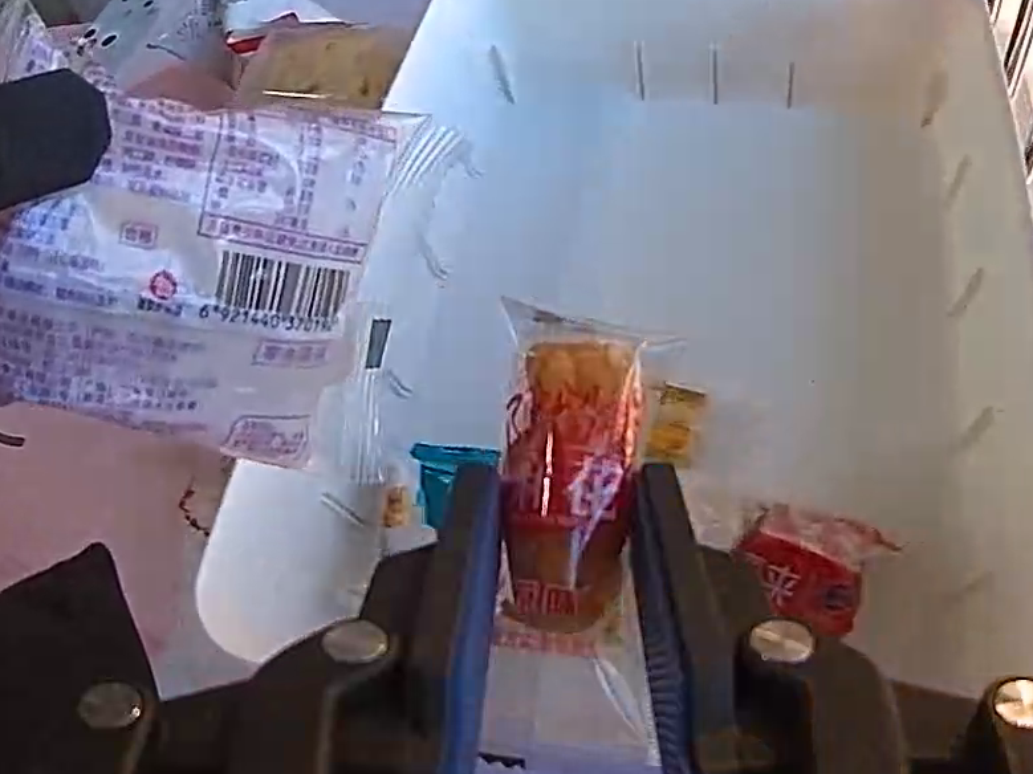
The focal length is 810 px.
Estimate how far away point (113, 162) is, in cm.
11.6
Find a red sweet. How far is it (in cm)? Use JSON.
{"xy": [806, 563], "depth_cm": 24.2}
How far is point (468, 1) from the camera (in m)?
0.370
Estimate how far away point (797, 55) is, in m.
0.372
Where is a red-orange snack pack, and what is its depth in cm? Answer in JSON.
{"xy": [572, 410], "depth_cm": 12.1}
